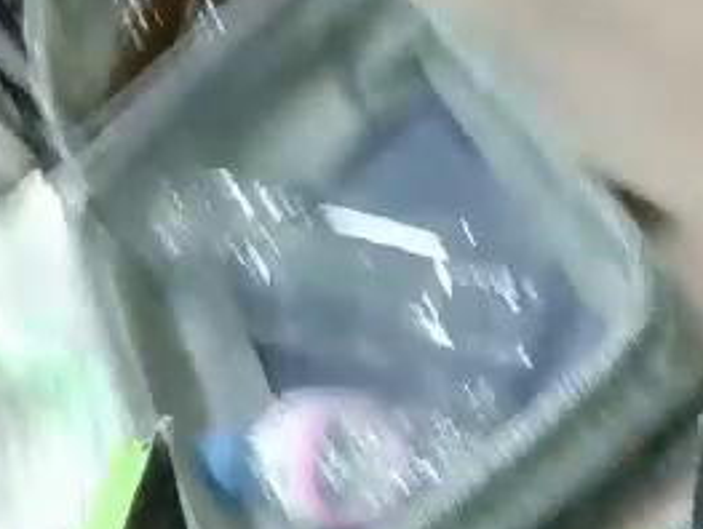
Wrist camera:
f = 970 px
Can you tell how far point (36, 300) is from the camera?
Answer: Roughly 871 millimeters
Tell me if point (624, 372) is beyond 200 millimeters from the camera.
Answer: Yep
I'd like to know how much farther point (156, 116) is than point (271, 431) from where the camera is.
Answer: Roughly 106 millimeters
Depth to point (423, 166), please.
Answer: Roughly 505 millimeters
